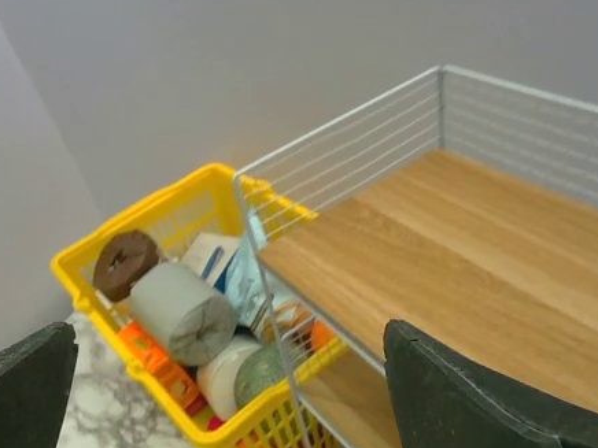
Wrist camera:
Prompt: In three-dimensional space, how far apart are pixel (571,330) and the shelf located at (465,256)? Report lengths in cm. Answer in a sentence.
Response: distance from pixel (571,330) to the shelf located at (465,256) is roughly 8 cm

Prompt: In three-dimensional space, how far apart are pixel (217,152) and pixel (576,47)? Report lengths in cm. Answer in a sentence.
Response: distance from pixel (217,152) to pixel (576,47) is roughly 52 cm

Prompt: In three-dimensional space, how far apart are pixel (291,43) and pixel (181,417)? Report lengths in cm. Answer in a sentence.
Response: distance from pixel (291,43) to pixel (181,417) is roughly 47 cm

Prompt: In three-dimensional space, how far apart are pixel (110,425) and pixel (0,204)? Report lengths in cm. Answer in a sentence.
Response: distance from pixel (110,425) to pixel (0,204) is roughly 44 cm

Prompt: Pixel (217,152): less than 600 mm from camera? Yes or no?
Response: no

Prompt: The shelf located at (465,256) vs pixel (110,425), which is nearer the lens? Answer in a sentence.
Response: In this photo, of the shelf located at (465,256) and pixel (110,425), the one closer to the camera is the shelf located at (465,256).

